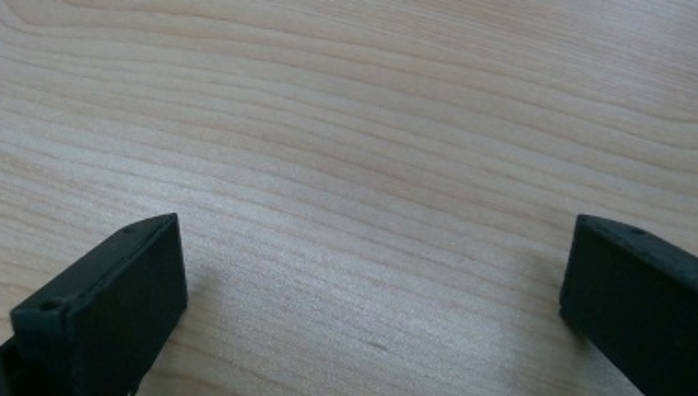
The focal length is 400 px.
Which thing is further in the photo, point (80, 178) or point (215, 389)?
point (80, 178)

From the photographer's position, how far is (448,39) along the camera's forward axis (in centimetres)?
14.0

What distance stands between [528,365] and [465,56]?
96 millimetres

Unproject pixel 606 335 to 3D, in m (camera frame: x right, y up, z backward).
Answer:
(0.047, -0.025, -0.075)

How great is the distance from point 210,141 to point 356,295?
2.44 inches

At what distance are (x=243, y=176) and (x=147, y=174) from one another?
0.028 m

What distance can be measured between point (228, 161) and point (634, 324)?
0.328 feet

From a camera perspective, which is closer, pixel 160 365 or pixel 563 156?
pixel 160 365

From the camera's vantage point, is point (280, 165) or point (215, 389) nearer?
point (215, 389)

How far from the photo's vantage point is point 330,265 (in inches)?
4.00

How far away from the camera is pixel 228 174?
4.45 inches

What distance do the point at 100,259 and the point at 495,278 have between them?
3.42 inches

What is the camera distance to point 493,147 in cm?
12.0

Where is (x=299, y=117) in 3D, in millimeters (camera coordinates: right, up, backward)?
(-15, 25, -123)

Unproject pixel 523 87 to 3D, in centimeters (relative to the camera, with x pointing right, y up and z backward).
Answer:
(5.6, 3.5, -13.1)

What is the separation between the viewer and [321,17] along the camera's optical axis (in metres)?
0.144

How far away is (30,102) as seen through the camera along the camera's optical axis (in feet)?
0.406

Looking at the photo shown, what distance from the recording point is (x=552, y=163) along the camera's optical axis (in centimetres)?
11.8

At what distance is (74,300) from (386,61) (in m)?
0.112

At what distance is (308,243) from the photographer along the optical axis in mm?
104

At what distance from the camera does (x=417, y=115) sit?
124 mm
